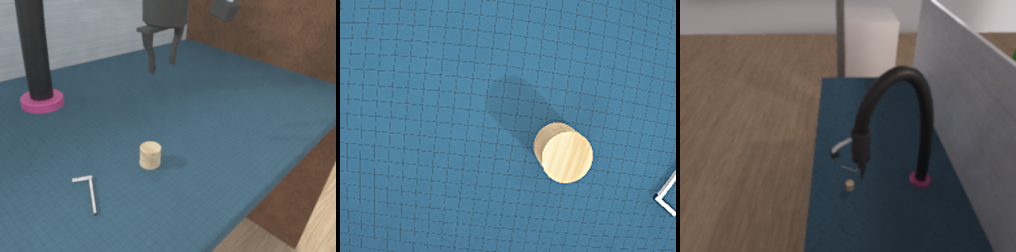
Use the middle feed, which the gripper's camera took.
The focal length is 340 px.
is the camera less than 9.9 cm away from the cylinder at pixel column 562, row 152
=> no
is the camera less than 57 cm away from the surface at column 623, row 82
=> yes
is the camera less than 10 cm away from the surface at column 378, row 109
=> no
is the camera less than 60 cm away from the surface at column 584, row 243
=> yes
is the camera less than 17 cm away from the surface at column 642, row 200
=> no
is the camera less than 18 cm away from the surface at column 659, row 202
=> no
